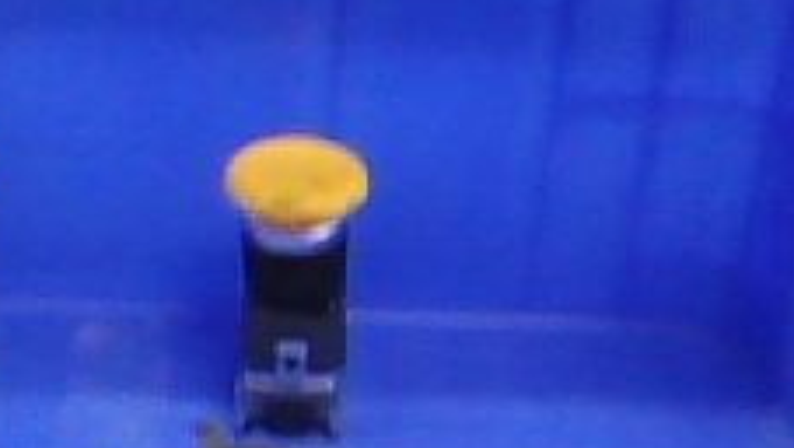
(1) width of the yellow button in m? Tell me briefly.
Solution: Somewhere near 0.038 m.
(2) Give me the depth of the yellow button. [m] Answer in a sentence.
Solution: It's about 0.458 m away.
